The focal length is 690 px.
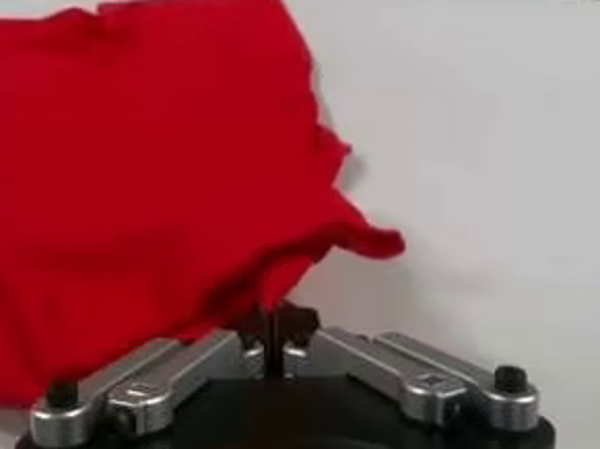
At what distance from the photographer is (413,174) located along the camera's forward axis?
39.1 centimetres

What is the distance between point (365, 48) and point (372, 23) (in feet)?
0.148

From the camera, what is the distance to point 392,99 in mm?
455

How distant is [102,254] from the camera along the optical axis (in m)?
0.309

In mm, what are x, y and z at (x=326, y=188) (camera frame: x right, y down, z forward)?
(14, -19, 350)

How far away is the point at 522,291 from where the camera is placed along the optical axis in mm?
322

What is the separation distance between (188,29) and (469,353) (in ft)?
1.038

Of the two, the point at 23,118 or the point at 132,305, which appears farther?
the point at 23,118

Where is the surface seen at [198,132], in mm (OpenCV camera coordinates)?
(-58, -53, 394)

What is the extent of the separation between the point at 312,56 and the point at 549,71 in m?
0.173

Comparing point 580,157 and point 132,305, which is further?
point 580,157

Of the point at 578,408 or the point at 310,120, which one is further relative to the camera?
the point at 310,120

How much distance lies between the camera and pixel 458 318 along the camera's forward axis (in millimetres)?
307

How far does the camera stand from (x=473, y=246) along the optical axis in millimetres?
345

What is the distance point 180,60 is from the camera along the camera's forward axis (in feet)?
1.498

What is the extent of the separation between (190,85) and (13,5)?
0.712 feet

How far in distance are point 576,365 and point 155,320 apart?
6.96 inches

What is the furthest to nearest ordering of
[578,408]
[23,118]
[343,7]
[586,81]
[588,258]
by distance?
[343,7] → [586,81] → [23,118] → [588,258] → [578,408]

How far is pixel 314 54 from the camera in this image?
50.1 centimetres

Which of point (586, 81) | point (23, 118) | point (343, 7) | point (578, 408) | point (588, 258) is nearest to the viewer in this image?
point (578, 408)

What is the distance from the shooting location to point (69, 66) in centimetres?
45.1

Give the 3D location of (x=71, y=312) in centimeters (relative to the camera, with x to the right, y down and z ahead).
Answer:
(-9.5, 3.6, 28.4)

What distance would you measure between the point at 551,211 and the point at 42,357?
26.6 centimetres
